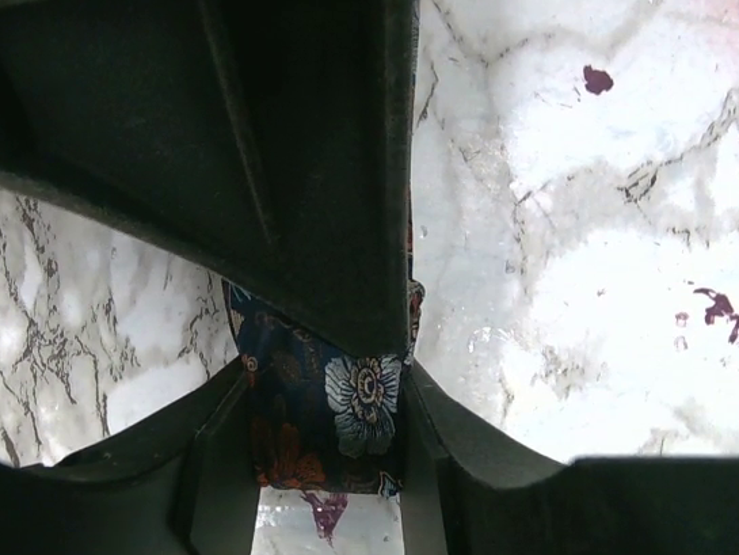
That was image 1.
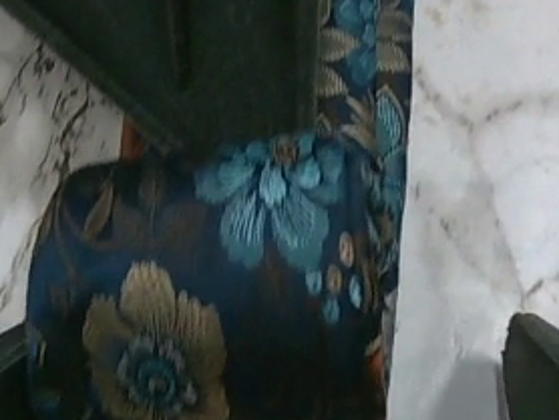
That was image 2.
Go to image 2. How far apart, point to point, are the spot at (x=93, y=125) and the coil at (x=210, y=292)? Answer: roughly 8.0 cm
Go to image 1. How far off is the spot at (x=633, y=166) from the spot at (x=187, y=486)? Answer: roughly 15.1 cm
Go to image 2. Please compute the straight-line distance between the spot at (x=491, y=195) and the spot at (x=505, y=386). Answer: roughly 4.5 cm
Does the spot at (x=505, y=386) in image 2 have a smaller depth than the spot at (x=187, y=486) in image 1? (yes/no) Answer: no
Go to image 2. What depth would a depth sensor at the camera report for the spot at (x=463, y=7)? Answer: roughly 19.2 cm
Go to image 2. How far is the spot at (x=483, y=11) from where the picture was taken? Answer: roughly 19.2 cm
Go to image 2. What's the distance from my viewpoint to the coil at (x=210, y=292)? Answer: roughly 10.6 cm
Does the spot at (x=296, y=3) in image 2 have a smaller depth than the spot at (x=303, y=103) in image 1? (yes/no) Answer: no
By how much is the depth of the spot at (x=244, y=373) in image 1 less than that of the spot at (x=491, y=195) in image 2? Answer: 5.2 cm
